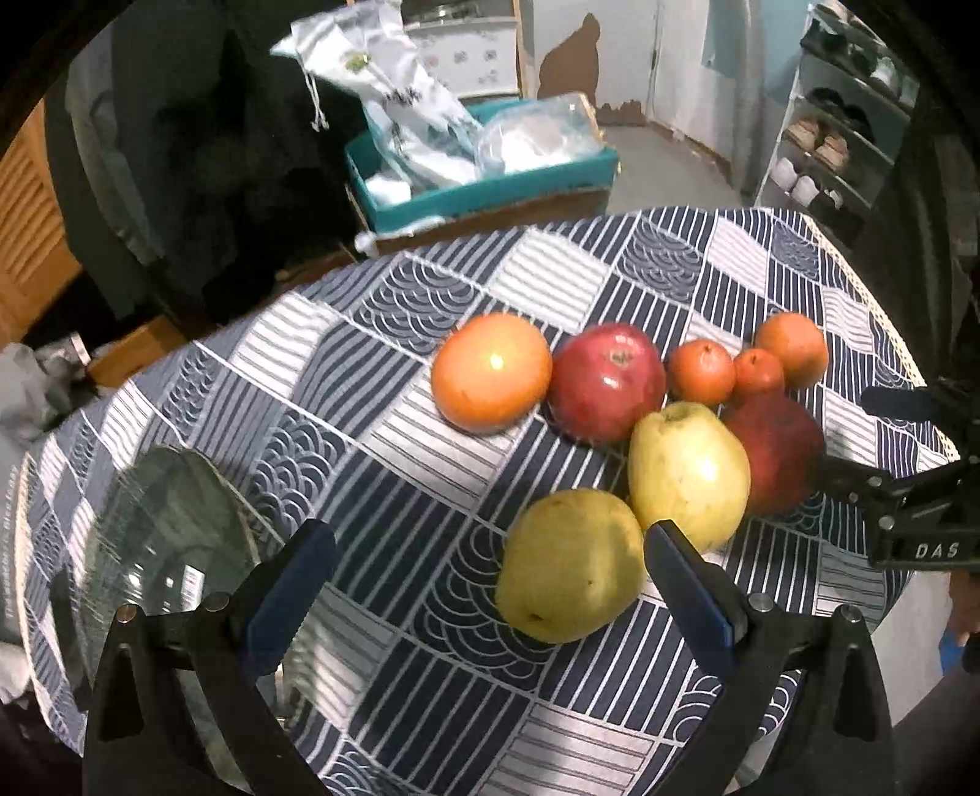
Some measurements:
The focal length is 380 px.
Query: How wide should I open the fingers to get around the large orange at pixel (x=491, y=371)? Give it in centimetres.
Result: 6.4 centimetres
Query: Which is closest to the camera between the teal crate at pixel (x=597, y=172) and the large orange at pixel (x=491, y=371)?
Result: The large orange
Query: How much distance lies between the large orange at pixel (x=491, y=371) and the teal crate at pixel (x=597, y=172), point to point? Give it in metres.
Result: 0.424 metres
